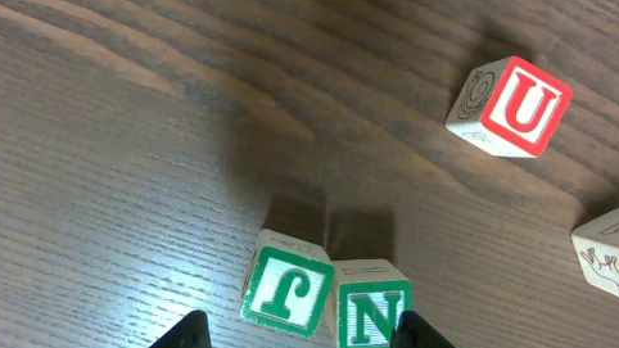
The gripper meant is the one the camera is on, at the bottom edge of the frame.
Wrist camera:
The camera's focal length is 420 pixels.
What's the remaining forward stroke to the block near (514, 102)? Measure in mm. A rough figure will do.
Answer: 88 mm ahead.
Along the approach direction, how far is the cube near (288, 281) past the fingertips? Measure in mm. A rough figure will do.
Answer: It's 55 mm.
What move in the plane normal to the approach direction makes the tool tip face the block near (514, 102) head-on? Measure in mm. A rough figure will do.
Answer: Shift 84 mm to the right and 32 mm up.
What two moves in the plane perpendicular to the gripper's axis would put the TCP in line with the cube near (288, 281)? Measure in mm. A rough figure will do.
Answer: To center the cube near (288, 281) on the tool axis, the gripper moves 3 mm to the left and 29 mm down.
